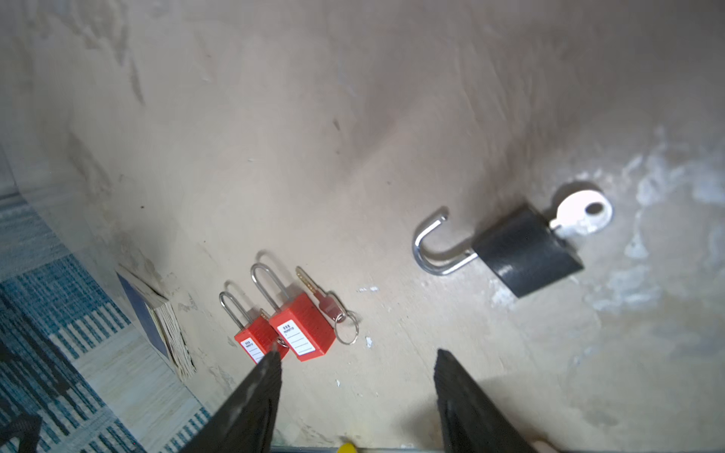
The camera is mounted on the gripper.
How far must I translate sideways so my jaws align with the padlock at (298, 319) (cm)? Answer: For the padlock at (298, 319): 4.4 cm to the left.
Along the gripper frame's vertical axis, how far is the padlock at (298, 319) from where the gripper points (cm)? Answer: In the tool frame, the vertical correction needed to align with the padlock at (298, 319) is 6.3 cm down.
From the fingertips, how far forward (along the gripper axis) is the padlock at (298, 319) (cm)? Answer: 8.3 cm ahead.
